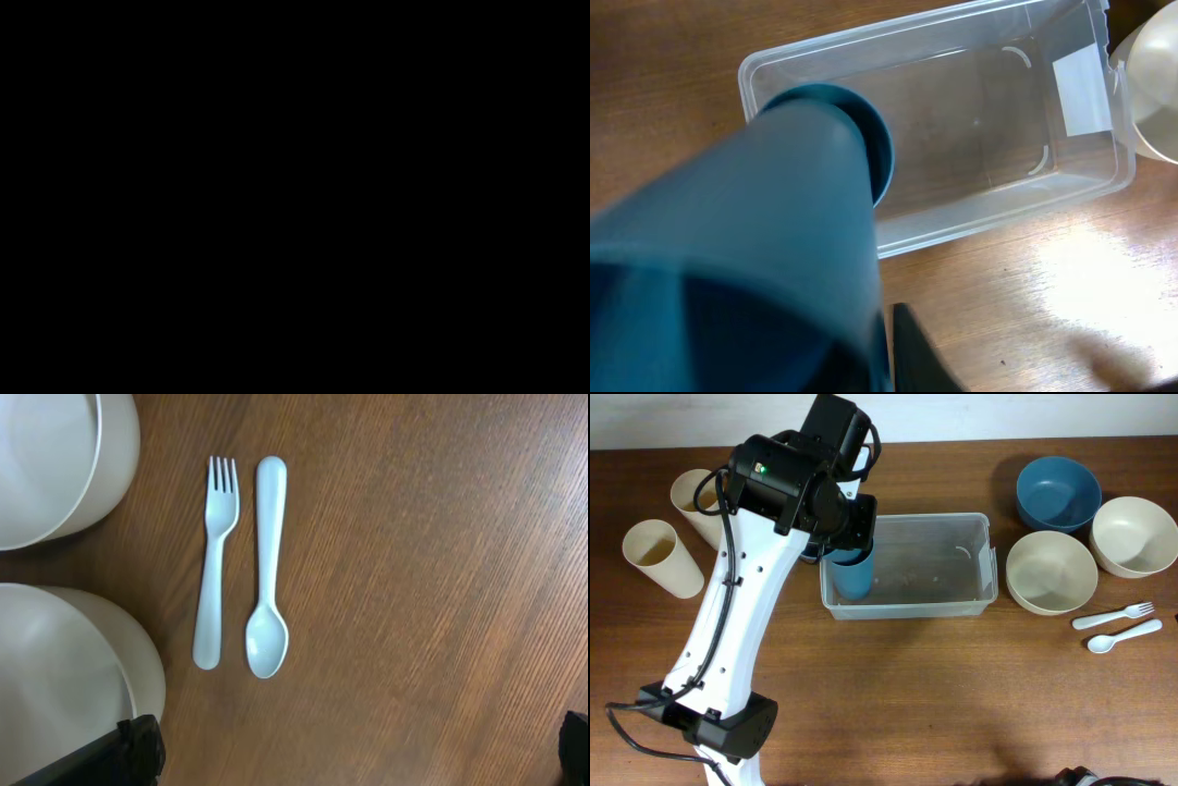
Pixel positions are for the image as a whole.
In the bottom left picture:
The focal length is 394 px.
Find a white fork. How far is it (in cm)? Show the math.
Position in the image: (216, 559)
Endpoints: (208, 669), (226, 458)
Size in pixels = sqrt((226 - 208)^2 + (669 - 458)^2) = 212 px
True size ≈ 16.2 cm
Distance from the camera = focal length * true size / size in pixels = 394 * 16.2 / 212 = 30.1 cm
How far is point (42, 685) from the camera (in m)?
0.331
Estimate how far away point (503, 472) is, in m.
0.264
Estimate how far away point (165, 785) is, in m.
0.339
